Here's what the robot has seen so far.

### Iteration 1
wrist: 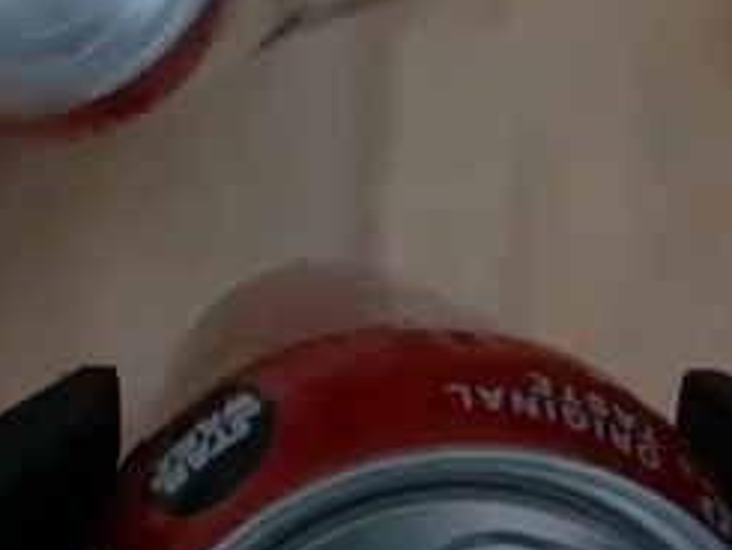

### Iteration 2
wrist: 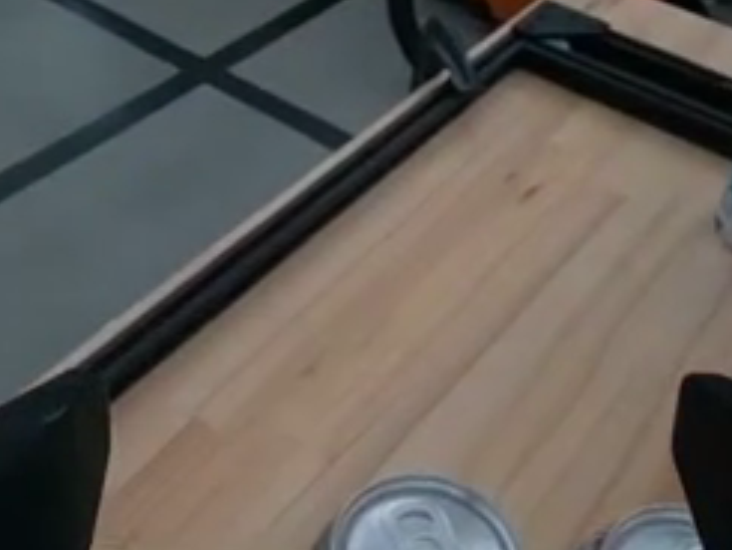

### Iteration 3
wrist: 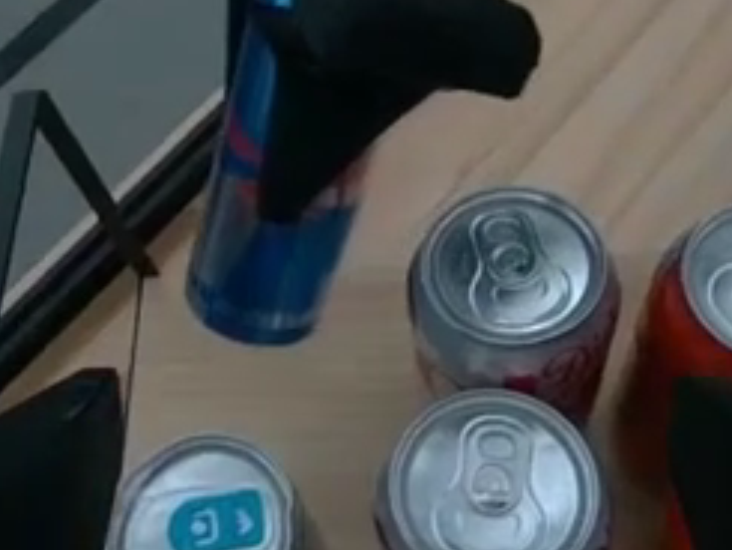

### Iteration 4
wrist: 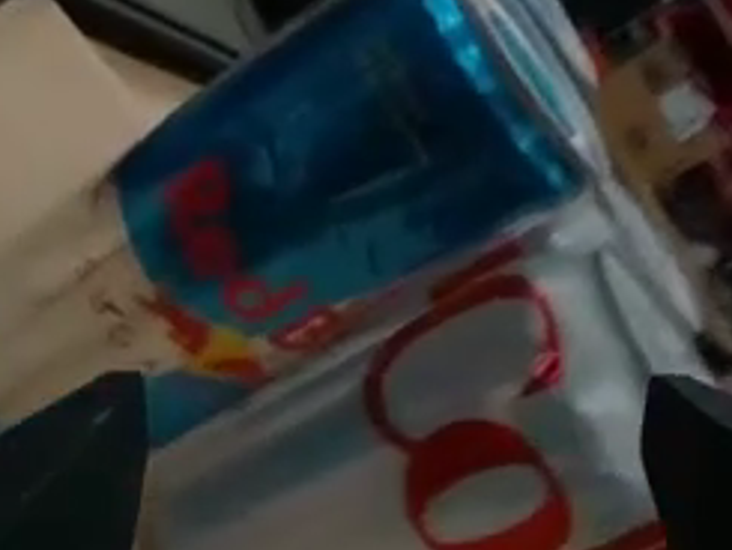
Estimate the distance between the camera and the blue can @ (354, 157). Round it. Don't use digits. six inches
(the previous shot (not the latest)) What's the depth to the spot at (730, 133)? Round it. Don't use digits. twenty inches
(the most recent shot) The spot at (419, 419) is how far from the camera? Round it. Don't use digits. eight inches
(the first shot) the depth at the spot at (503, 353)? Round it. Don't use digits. three inches
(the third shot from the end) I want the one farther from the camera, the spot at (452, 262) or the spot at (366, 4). the spot at (366, 4)
